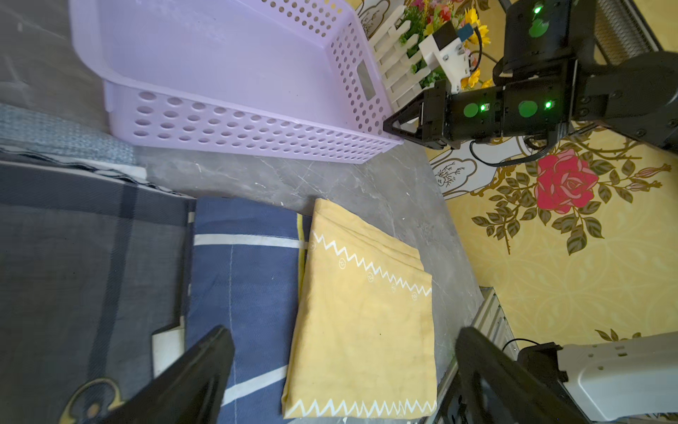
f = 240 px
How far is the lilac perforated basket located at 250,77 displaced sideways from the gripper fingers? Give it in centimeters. To line the gripper up with the lilac perforated basket, it needs to move 11.6 cm left.
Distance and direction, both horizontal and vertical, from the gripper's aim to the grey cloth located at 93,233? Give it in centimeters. The sideways and vertical offset from the gripper's axis to the grey cloth located at 93,233 is 15.1 cm left and 0.9 cm up.
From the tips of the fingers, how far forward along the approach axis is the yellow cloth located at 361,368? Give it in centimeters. The forward distance from the fingertips along the tool axis to the yellow cloth located at 361,368 is 8.9 cm.
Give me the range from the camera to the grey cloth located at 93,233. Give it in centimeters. The grey cloth located at 93,233 has a depth from the camera of 14.4 cm.
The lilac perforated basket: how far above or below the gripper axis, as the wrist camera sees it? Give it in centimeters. In the wrist camera image, the vertical offset of the lilac perforated basket from the gripper's pointing line is 8.9 cm up.
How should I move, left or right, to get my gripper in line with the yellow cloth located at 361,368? To reach the yellow cloth located at 361,368, the hand has to go right.
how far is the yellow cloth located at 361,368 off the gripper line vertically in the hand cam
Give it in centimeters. In the tool frame, the up-or-down offset from the tool line to the yellow cloth located at 361,368 is 17.1 cm down.
